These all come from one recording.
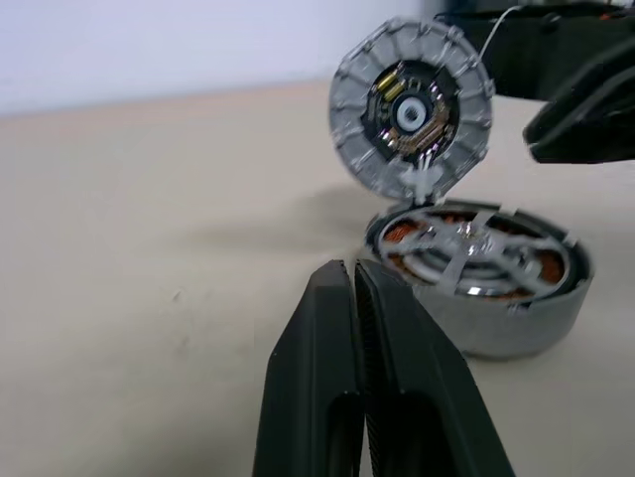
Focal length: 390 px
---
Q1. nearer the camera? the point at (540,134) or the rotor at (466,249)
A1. the point at (540,134)

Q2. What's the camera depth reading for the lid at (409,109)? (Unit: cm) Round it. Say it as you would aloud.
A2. twenty-one centimetres

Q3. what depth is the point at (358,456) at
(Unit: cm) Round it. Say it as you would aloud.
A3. seven centimetres

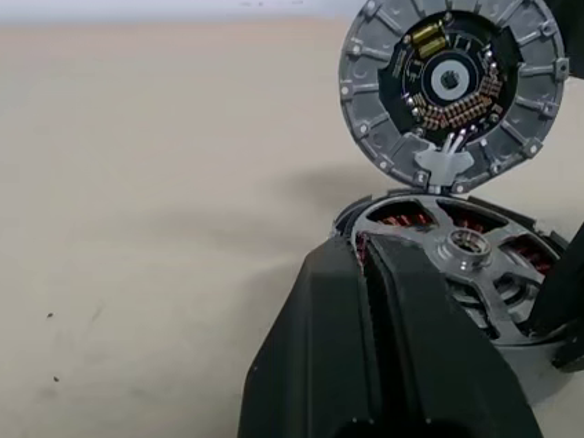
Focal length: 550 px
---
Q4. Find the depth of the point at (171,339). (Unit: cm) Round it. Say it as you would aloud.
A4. nineteen centimetres

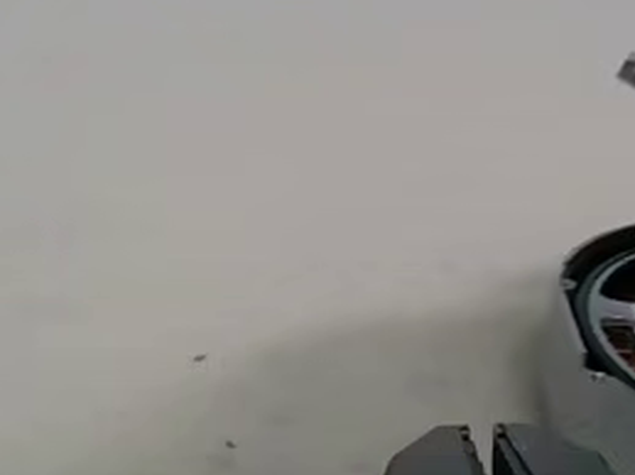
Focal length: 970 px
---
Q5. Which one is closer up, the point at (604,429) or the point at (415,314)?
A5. the point at (604,429)

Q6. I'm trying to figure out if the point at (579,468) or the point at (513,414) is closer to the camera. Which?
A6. the point at (579,468)

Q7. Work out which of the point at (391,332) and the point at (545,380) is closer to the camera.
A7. the point at (545,380)

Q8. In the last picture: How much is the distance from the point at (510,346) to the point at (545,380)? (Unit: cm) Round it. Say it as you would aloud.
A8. three centimetres

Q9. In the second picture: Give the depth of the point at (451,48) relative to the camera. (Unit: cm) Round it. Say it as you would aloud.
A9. sixteen centimetres

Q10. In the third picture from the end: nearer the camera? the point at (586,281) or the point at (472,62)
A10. the point at (586,281)

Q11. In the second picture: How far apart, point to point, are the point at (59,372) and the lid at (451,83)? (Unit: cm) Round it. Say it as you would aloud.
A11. fifteen centimetres

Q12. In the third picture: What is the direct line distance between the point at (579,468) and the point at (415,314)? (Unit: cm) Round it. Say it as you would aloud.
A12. sixteen centimetres

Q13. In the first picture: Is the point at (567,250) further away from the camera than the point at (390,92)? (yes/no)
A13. no

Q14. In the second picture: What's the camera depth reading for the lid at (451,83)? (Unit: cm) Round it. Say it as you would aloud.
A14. sixteen centimetres

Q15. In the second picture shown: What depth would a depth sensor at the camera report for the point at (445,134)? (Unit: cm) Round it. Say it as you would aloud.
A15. seventeen centimetres

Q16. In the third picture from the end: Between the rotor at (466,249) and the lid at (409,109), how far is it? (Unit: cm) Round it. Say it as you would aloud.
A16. eight centimetres

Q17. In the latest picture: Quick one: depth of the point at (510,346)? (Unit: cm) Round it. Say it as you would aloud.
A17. twenty-two centimetres

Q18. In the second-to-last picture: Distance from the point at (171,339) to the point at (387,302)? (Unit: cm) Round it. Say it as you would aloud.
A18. thirteen centimetres

